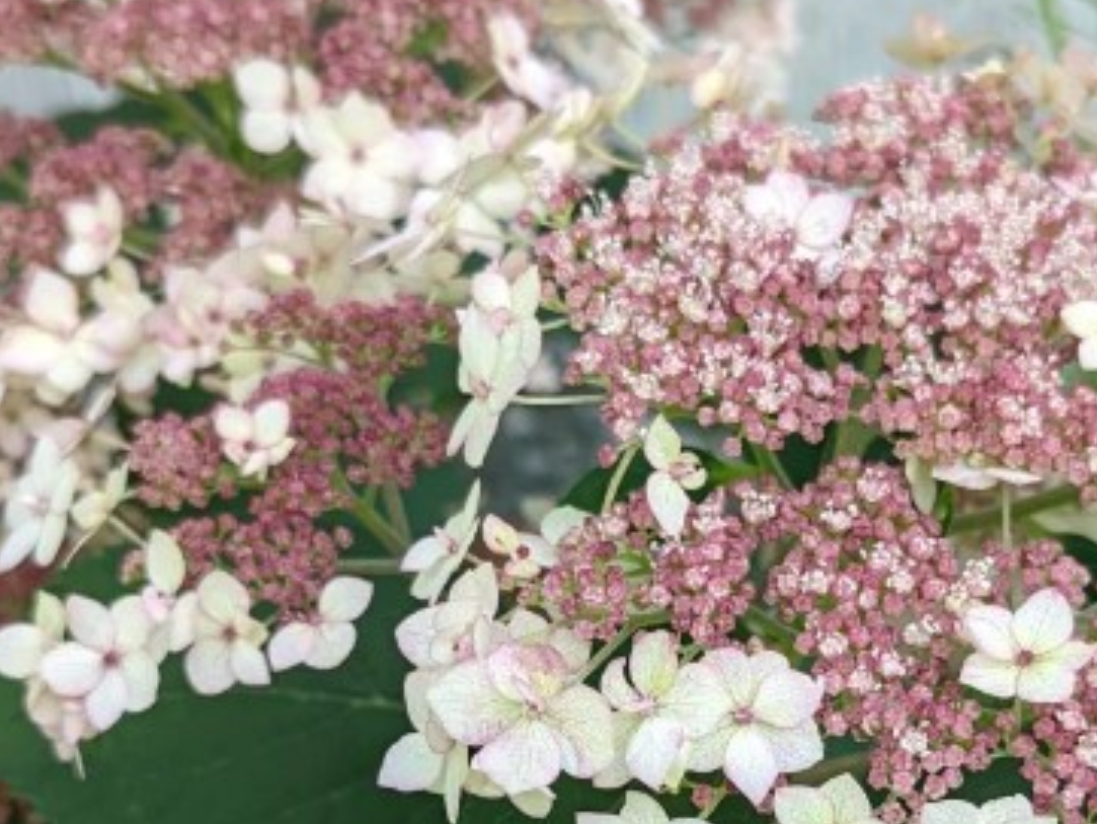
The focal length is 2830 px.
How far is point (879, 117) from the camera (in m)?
0.422
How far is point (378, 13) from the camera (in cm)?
47.1
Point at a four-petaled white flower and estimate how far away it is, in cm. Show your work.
Location: (527, 713)
Edge pixels: (439, 679), (612, 743)
Apparent span = √((612 - 439)² + (743 - 679)²) = 184 px
Actual span ≈ 2.4 cm
Depth = focal length · actual span / apparent span = 2830 · 2.4 / 184 = 36.9 cm
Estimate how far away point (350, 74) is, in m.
0.467
